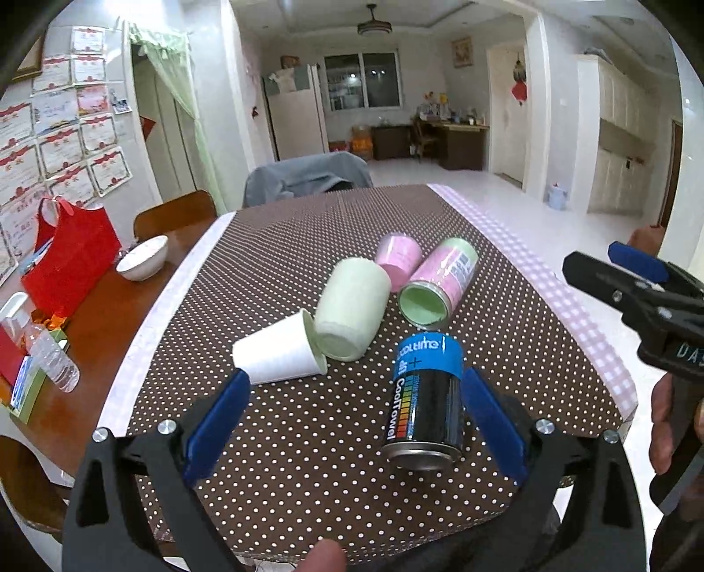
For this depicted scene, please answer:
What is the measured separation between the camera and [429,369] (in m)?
0.206

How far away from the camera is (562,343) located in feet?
0.881

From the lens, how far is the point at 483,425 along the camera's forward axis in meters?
0.086

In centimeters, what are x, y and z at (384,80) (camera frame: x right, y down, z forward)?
(55.1, -386.7, 373.2)

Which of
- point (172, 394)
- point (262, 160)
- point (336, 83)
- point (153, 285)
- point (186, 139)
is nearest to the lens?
point (172, 394)

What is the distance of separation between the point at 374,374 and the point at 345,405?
0.158 feet

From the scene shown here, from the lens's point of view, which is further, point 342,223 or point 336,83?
point 336,83

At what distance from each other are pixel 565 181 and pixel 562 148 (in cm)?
41.7

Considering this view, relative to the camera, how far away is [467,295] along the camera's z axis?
365mm

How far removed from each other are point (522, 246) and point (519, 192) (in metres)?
3.136

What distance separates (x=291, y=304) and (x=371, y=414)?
207 mm

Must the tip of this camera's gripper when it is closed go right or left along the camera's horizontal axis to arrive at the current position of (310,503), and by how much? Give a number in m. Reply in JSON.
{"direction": "left", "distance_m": 0.036}

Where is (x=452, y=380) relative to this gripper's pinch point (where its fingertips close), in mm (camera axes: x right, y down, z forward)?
(80, 34, 70)

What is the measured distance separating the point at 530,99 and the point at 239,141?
3.180 meters

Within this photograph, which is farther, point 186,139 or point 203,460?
point 186,139

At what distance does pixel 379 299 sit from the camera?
30.4cm

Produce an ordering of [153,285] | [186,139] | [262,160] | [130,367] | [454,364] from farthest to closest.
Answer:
[262,160] → [186,139] → [153,285] → [130,367] → [454,364]

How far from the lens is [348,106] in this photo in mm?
4026

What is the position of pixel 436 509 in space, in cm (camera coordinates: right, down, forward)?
(6.8, 17.5, 16.1)

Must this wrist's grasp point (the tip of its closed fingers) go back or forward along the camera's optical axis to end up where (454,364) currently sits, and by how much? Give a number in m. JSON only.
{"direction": "forward", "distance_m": 0.084}

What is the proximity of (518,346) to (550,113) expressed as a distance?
3.217 metres

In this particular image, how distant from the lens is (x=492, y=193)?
2748mm

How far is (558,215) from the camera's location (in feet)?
7.375

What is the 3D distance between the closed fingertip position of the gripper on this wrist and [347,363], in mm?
173

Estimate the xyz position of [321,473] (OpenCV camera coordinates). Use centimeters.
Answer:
(-2.8, 15.7, 20.0)

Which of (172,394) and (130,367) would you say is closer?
(172,394)

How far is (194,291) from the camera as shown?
1.480 ft
